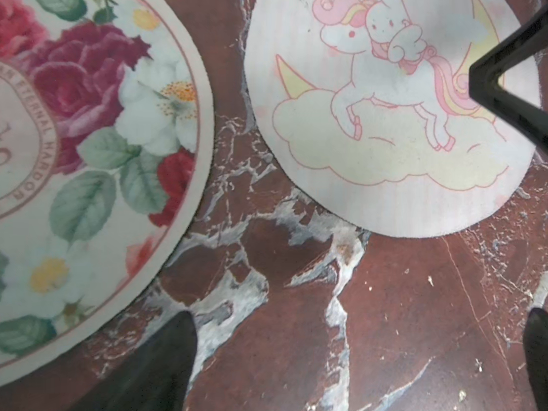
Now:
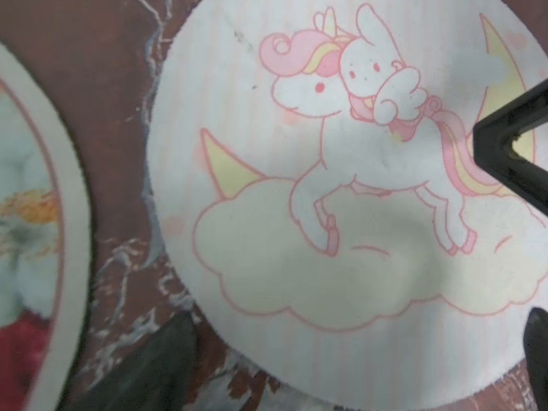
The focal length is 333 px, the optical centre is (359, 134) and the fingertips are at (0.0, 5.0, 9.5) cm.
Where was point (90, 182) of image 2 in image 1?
[211, 81]
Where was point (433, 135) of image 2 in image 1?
[429, 72]
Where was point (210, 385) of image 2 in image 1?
[282, 204]
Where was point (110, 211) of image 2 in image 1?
[223, 100]
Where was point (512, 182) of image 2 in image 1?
[494, 107]
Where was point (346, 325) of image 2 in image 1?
[365, 182]
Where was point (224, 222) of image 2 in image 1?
[290, 112]
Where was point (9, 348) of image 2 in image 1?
[174, 165]
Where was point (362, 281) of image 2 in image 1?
[376, 158]
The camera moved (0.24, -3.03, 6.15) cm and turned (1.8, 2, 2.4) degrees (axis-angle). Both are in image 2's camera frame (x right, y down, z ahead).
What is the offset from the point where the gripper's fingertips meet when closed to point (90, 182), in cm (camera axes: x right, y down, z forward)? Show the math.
Same point in image 1: (211, 81)
Lens distortion: small
With the camera's turn undone = (211, 81) rotated by (-1.8, -2, -2.4) degrees = (196, 97)
Disparity in x = 196 - 90 = 106 px
Pixels from centre = 196 - 359 = -163 px
Depth = (focal length * move right - pixels from centre * move ahead) / disparity = (333 * 0.24 - (-163) * 6.15) / 106 = (79.92 - (-1002.45)) / 106 = 1082.37 / 106 = 10.2 cm
Right of the camera = (x - centre x) * depth / focal length = (90 - 359) * 10.2 / 333 = -8.2 cm
Down from the camera = (y - centre y) * depth / focal length = (182 - 134) * 10.2 / 333 = 1.5 cm
Offset = (right, down, depth) - fingertips = (-8.2, 1.5, 10.2) - (0.0, 5.0, 9.5) = (-8.2, -3.5, 0.7) cm
Between the fingers? no
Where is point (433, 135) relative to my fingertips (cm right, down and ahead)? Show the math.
Same point in image 1: (429, 72)
Lens distortion: small, but non-square pixels can throw off triangulation
Depth: about 14.0 cm
Right of the camera = (x - centre x) * depth / focal length = (433 - 359) * 14.0 / 333 = 3.1 cm
Down from the camera = (y - centre y) * depth / focal length = (135 - 134) * 14.0 / 333 = 0.0 cm
Offset = (right, down, depth) - fingertips = (3.1, 0.0, 14.0) - (0.0, 5.0, 9.5) = (3.1, -5.0, 4.5) cm
Between the fingers? no
